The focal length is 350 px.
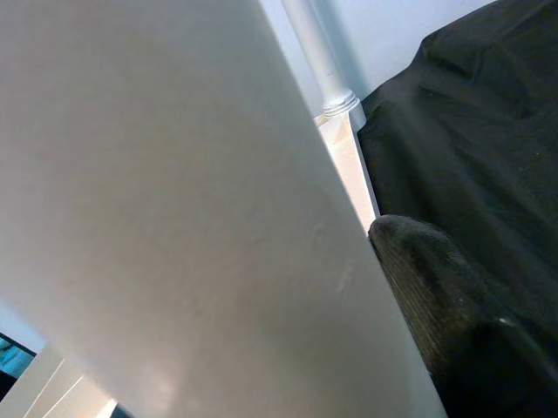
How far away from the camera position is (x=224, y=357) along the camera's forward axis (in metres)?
0.050

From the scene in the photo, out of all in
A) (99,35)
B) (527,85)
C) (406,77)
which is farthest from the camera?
(406,77)

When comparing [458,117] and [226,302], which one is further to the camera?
[458,117]

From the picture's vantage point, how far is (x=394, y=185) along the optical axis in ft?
1.363

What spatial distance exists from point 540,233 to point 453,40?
1.167 ft

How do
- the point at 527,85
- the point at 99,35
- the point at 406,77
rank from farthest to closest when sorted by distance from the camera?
1. the point at 406,77
2. the point at 527,85
3. the point at 99,35

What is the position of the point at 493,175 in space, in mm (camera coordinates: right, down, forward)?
(198, -26, 321)

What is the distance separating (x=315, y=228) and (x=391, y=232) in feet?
0.112

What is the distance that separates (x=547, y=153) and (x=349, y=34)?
1.146ft

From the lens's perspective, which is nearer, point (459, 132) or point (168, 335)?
point (168, 335)

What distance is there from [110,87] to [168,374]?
0.138 ft

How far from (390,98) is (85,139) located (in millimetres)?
558

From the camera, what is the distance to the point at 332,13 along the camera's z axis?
53.6cm

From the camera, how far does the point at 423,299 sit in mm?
61

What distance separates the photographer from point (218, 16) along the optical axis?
0.149ft

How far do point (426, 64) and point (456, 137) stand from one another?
178 millimetres

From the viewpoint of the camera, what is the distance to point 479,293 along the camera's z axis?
59 millimetres

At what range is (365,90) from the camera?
0.582 meters

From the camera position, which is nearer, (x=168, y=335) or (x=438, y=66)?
(x=168, y=335)

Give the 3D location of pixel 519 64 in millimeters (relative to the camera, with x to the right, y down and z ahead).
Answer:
(284, -165, 411)

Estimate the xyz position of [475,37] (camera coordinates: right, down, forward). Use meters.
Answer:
(0.264, -0.222, 0.466)

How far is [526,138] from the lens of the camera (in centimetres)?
33.6

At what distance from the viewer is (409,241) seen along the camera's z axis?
0.068 metres
